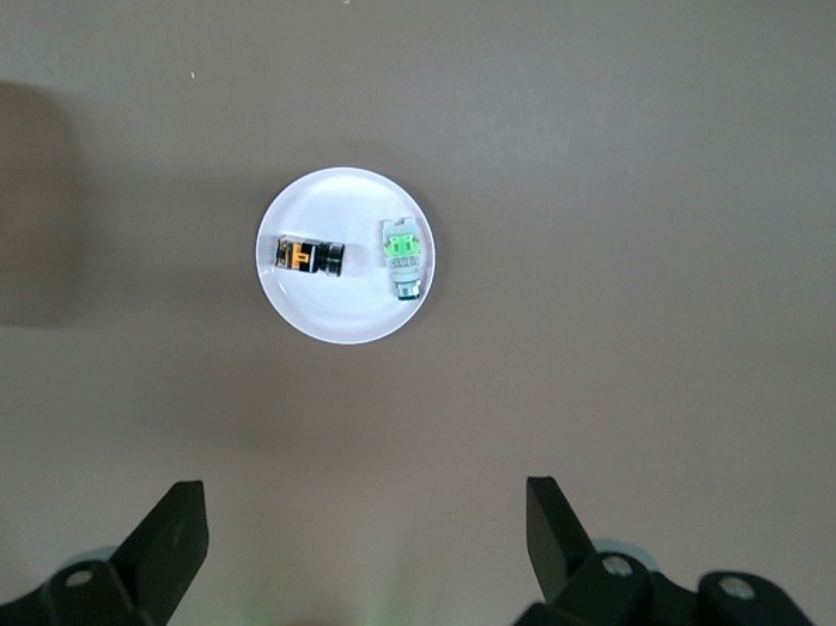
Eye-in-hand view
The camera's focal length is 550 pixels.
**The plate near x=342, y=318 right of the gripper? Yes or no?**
no

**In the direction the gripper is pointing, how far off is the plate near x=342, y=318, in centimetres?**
43 centimetres along the approach axis.

